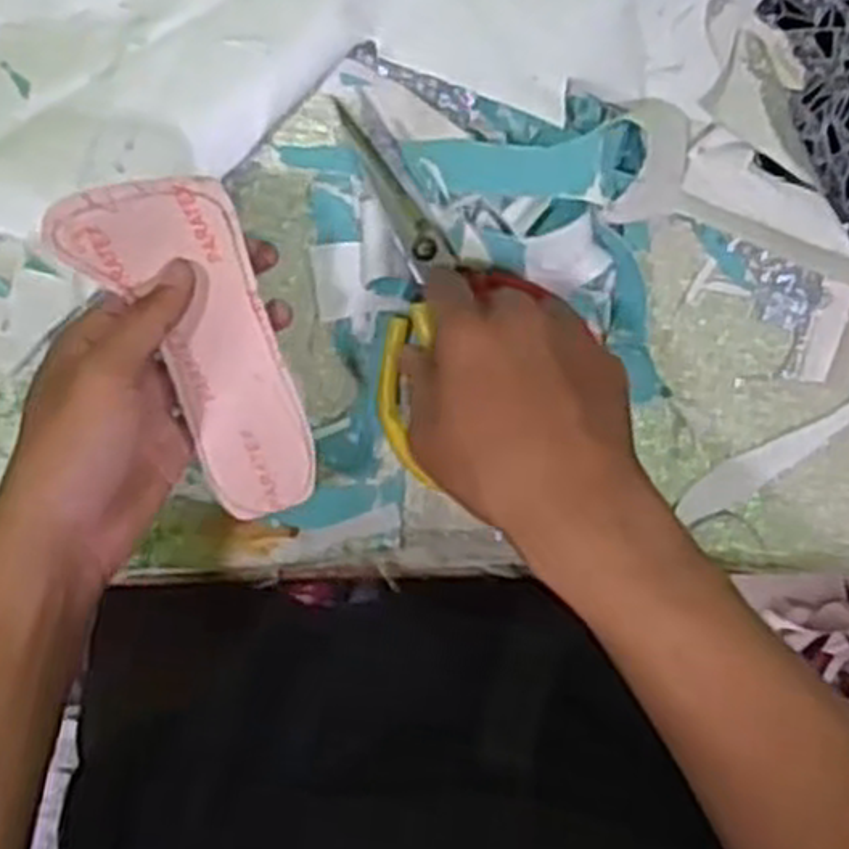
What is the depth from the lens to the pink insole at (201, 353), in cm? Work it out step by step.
Edge pixels: (96, 187), (306, 502)
True size parallel to the image plane ≈ 16.3 cm
Apparent size = √((306 - 96)² + (502 - 187)²) = 379 px
Focal length ≈ 1190 px
Depth = focal length × true size / apparent size = 1190 × 16.3 / 379 = 51.2 cm
